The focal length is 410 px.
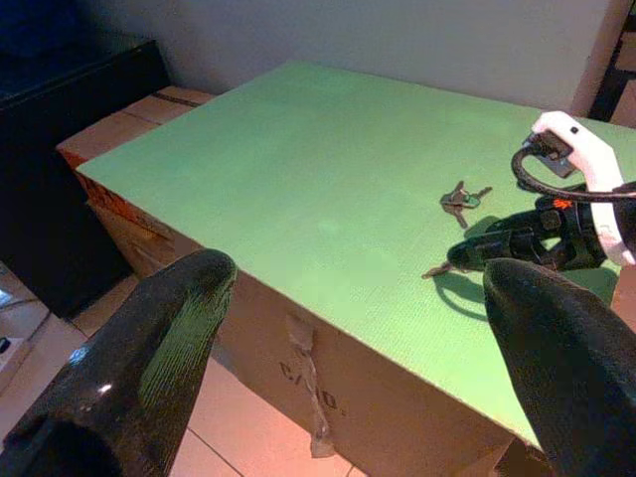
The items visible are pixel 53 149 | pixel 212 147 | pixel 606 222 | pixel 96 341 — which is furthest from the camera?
pixel 53 149

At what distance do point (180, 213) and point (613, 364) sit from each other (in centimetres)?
43.6

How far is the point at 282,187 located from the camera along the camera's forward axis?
0.469 m

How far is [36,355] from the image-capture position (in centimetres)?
94.6

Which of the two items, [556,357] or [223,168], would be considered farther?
[223,168]

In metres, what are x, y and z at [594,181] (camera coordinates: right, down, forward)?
(0.182, -0.039, 0.265)

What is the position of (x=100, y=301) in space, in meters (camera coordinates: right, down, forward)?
(-0.563, 0.156, 1.039)

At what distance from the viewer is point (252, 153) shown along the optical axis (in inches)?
20.67

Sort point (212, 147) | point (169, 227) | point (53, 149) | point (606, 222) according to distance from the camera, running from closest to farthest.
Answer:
point (606, 222) < point (169, 227) < point (212, 147) < point (53, 149)

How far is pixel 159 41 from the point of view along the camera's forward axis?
91.3cm

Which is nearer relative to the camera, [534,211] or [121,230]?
[534,211]

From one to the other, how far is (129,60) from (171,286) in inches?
38.57

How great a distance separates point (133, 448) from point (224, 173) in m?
0.459

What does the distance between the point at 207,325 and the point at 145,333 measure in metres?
0.022

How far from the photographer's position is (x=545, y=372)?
3.01 inches

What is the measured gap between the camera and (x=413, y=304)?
13.43 inches

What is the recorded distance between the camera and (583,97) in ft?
1.891

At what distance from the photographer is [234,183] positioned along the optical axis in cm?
48.0

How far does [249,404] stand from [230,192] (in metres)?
0.534

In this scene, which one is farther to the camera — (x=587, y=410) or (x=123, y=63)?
(x=123, y=63)

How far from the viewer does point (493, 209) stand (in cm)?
41.5

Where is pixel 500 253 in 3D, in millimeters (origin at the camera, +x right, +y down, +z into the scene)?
(134, 10, 299)

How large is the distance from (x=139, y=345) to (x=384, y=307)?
0.292 metres
